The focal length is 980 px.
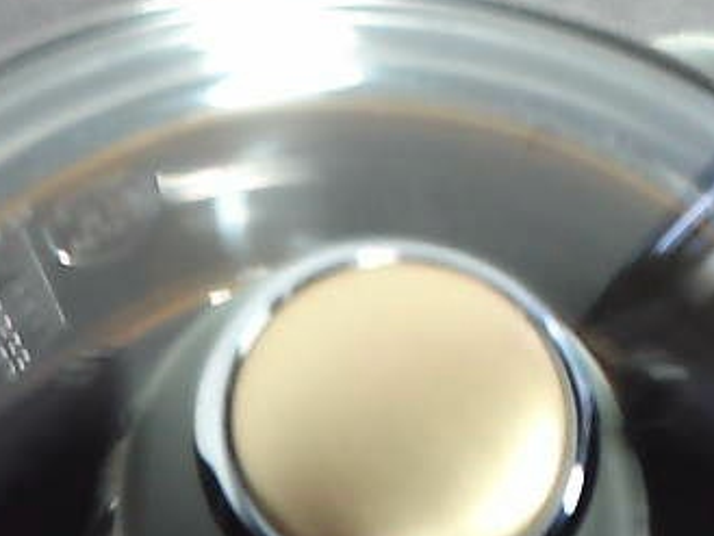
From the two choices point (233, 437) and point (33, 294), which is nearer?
point (233, 437)

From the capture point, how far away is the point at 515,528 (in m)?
0.110

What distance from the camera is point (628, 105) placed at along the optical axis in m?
0.219

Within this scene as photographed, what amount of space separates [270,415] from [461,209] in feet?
0.381

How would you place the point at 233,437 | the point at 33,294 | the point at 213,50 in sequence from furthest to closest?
the point at 213,50 → the point at 33,294 → the point at 233,437

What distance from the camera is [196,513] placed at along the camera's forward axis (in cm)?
12.3

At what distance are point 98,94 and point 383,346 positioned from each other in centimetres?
11.4

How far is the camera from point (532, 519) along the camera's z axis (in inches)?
4.36

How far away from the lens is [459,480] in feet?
0.369

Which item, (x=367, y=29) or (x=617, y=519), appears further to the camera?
(x=367, y=29)

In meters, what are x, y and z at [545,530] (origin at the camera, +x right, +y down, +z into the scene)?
(0.021, 0.029, 0.111)

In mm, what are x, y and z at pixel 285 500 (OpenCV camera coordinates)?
(-8, 26, 112)

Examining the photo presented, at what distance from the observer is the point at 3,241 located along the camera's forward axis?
19.4 centimetres

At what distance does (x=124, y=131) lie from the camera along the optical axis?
20.7 centimetres

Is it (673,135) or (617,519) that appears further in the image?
(673,135)

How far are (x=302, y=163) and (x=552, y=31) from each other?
2.60 inches

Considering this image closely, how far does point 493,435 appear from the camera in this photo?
115 millimetres

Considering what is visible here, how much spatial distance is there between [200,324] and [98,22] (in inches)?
4.30

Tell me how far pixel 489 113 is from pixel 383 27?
0.104 feet

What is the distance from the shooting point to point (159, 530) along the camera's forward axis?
128 millimetres

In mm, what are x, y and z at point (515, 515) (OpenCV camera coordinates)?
(17, 27, 111)

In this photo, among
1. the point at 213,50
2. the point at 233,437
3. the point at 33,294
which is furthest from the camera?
the point at 213,50
